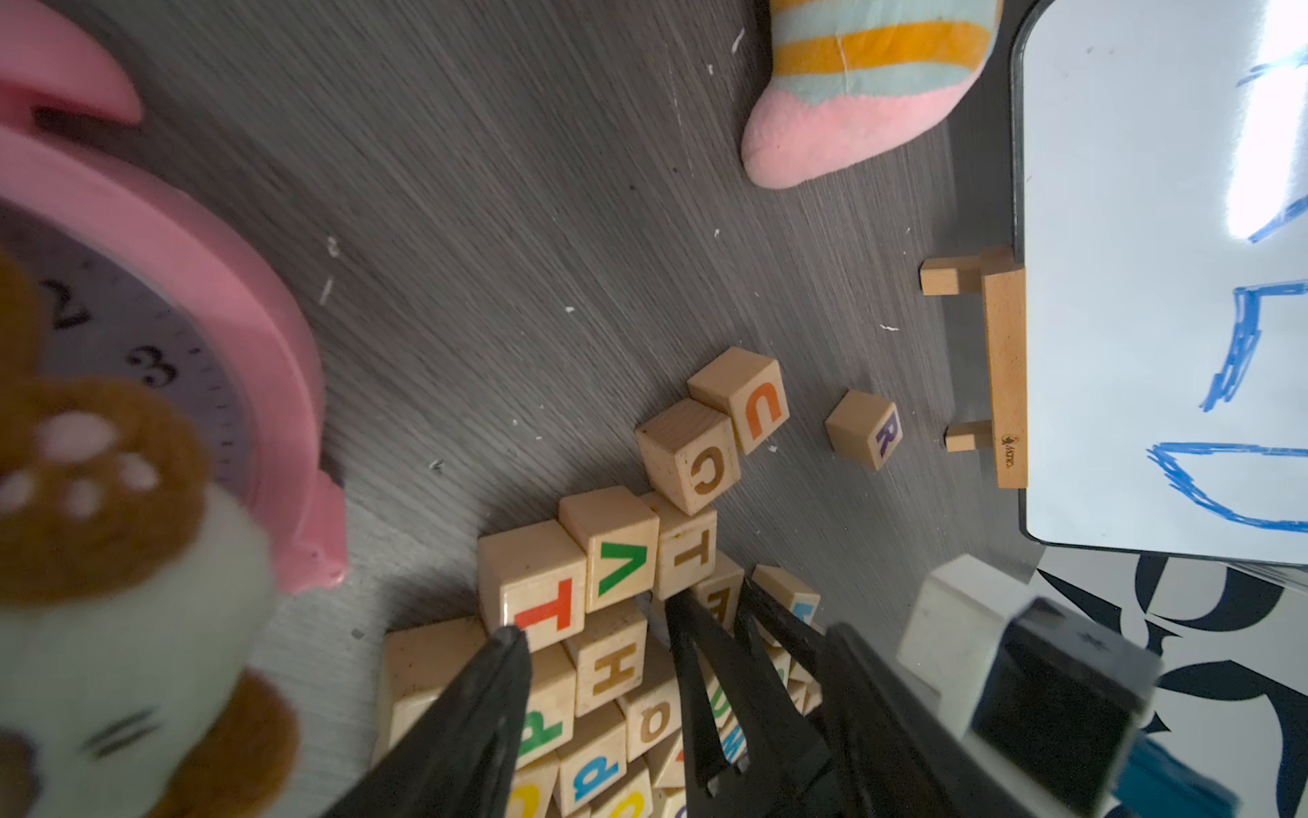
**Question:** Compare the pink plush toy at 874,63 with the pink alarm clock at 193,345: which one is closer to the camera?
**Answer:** pink alarm clock

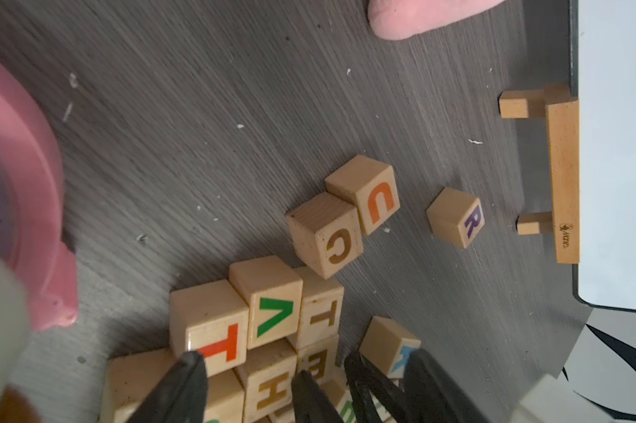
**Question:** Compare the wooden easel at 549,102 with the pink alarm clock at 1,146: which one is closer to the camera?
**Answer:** pink alarm clock

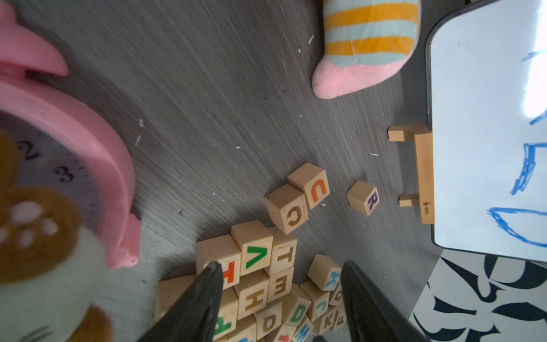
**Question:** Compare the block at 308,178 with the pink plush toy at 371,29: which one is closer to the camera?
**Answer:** pink plush toy

